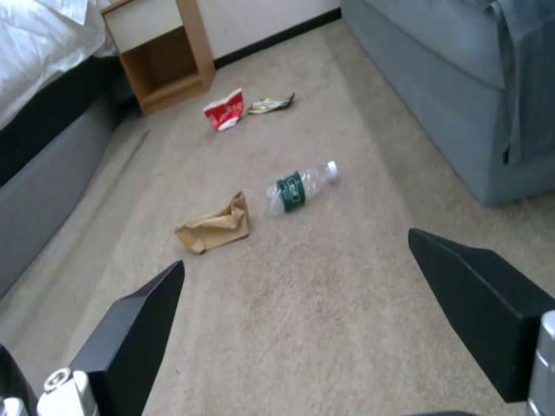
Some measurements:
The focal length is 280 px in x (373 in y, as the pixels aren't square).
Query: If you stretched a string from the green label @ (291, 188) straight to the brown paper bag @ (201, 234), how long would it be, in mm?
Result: 225
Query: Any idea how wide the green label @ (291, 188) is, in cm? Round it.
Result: 5
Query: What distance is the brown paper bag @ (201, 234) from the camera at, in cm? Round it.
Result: 66
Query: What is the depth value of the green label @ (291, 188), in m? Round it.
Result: 0.64
